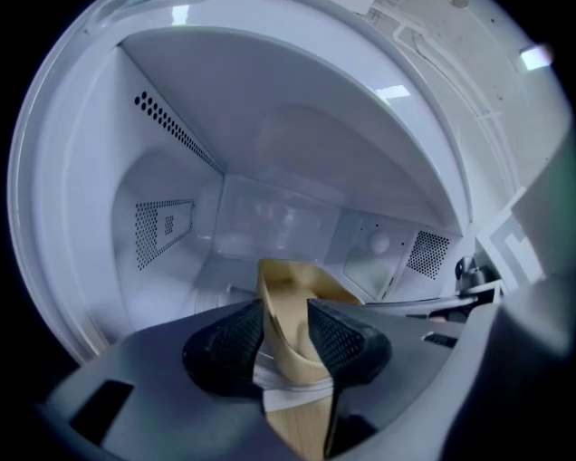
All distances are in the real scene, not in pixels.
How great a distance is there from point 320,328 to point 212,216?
0.248m

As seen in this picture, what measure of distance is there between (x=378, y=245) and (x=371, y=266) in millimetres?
40

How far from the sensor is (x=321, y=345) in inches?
3.10

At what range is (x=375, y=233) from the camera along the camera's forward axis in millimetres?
229

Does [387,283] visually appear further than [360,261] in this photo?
No

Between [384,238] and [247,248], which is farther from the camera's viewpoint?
[247,248]

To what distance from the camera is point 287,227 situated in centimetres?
31.0

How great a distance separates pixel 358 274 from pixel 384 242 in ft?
0.270

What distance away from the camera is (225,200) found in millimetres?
252

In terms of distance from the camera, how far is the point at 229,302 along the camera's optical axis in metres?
0.161

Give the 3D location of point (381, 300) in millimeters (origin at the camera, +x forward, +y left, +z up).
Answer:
(185, -154, -115)

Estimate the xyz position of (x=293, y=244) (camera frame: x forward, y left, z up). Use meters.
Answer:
(0.327, -0.014, -0.035)

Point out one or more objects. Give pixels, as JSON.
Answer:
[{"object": "tan food container", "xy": [297, 282]}]

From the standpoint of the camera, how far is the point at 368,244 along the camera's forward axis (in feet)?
0.787

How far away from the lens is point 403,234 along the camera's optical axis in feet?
0.583

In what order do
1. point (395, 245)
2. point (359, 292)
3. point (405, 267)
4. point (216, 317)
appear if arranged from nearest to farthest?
1. point (216, 317)
2. point (405, 267)
3. point (395, 245)
4. point (359, 292)

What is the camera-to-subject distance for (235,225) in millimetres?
274

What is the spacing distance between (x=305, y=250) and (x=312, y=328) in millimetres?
253
